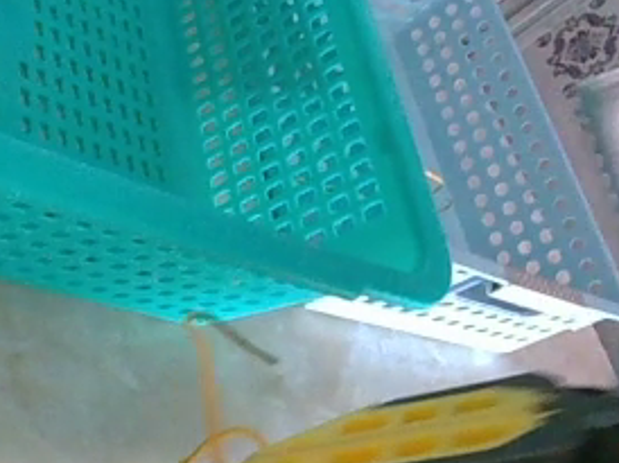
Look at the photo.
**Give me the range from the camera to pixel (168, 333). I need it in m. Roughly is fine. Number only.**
0.37

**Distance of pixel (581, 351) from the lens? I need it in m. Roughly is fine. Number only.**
0.67

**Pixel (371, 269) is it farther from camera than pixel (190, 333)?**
No.

